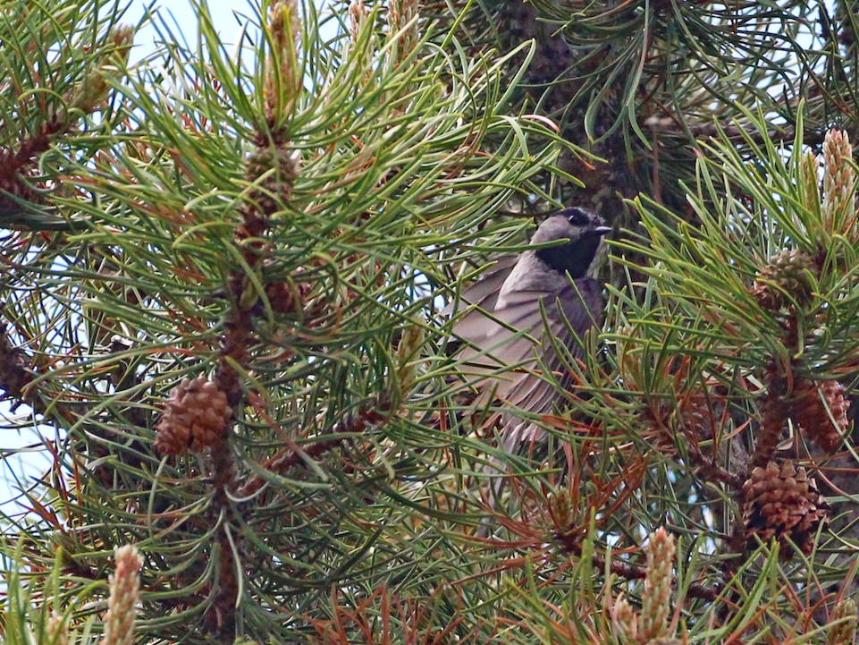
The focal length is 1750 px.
Depth to the bird, please. I need it in inches. Leave out the unit.
35.7
What is the depth value of the pine cone seen at x=783, y=506 (inches)? Leave out the unit.
24.9
What's the depth of the spot at x=566, y=258 in this frame (inches)? Leave out the unit.
41.2
I want to know how far the spot at x=265, y=152 is from the camera. I need it in inches. Leave out the unit.
22.4
What depth does the camera see the spot at x=830, y=313 at (inches)? Leave out the unit.
23.7
Distance, the pine cone seen at x=783, y=506 to the bird seen at x=531, y=323 (inches)? Leave out the unit.
11.7
Checking: how far is the spot at x=221, y=284 from my camera right now (inches)? Leave out the unit.
23.0
I'm wondering how far the spot at x=265, y=152 is from the spot at x=566, y=258. I need it in inches. Leave out the unit.
19.3
